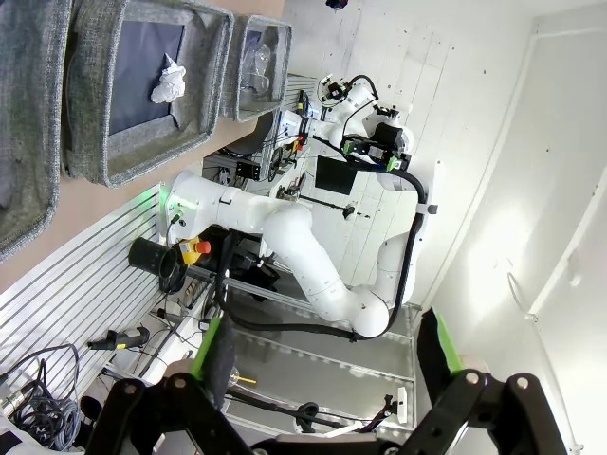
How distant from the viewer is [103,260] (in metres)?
0.673

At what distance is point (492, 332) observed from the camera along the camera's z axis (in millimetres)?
2382

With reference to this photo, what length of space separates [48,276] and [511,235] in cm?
296.3

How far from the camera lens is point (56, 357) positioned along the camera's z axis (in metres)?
0.540

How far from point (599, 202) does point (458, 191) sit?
198.7 cm

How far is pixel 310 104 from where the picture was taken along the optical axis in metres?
2.409

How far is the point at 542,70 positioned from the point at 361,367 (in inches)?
128.47

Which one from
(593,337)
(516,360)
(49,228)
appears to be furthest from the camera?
(516,360)

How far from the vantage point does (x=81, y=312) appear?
618 millimetres

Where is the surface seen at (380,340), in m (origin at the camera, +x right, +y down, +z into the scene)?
(0.787, 1.156, 3.517)

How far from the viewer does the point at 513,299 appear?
2.222 meters

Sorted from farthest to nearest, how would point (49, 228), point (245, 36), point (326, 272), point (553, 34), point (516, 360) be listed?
point (553, 34) > point (516, 360) > point (326, 272) > point (245, 36) > point (49, 228)

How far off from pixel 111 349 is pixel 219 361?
2.654 ft

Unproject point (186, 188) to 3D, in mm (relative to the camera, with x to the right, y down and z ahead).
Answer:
(-329, -122, 892)

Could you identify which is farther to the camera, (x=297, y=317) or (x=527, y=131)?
(x=297, y=317)

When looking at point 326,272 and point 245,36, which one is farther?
point 326,272

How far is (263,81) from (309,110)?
1.656 metres

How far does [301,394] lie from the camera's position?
266.9cm

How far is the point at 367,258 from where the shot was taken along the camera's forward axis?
4058 mm

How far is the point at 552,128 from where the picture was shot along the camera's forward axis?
2.111 meters

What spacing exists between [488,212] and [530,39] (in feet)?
6.150

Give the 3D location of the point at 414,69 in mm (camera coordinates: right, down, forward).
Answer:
(1045, -1589, 2978)

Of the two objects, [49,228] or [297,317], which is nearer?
[49,228]
